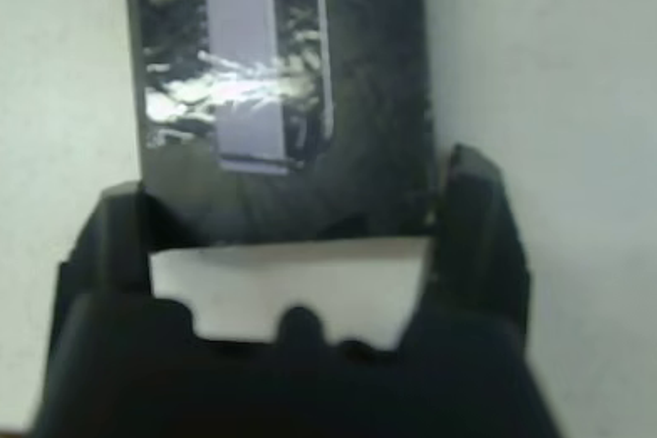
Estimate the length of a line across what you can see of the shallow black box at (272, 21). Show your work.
True size ≈ 5.9 cm
Opposite edges: (132, 32), (423, 11)
Size in the image = √((423 - 132)² + (32 - 11)²) = 292 px
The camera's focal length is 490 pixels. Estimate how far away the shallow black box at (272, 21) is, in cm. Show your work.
Depth = focal length · true size / size in the image = 490 · 5.9 / 292 = 9.9 cm
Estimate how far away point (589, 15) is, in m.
0.119
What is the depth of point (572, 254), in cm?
12.1
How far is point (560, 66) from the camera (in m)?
0.120
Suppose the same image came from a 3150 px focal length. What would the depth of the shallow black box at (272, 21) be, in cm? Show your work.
Depth = focal length · true size / size in the image = 3150 · 5.9 / 292 = 63.6 cm
